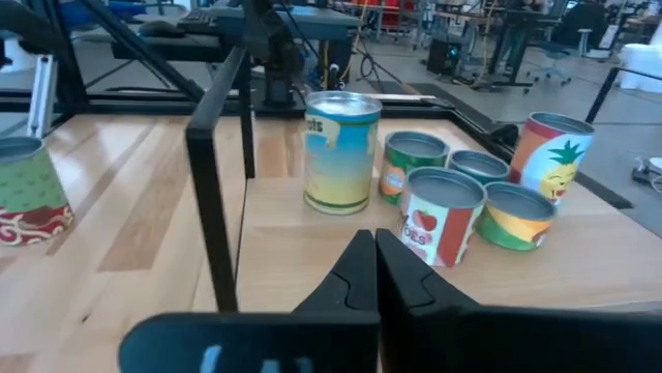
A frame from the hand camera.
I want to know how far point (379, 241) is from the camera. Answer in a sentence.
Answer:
In this image, the depth of point (379, 241) is roughly 9.3cm.
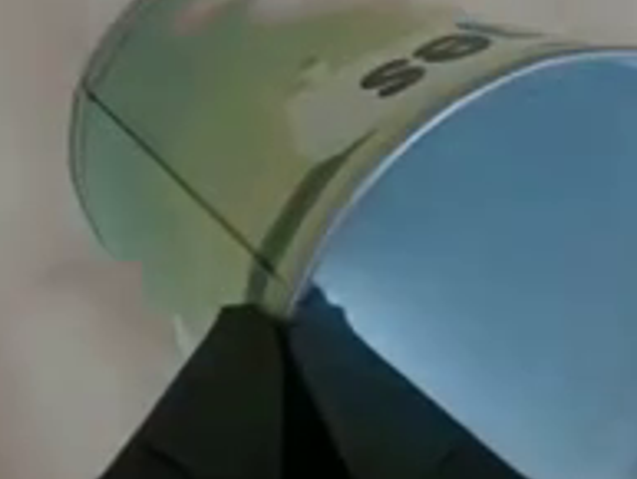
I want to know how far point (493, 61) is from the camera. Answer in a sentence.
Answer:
In this image, the depth of point (493, 61) is roughly 10.5cm.
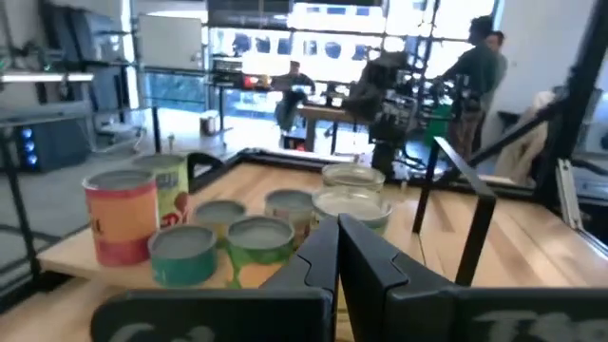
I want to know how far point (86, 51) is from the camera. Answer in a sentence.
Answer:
In this image, the depth of point (86, 51) is roughly 342.6cm.
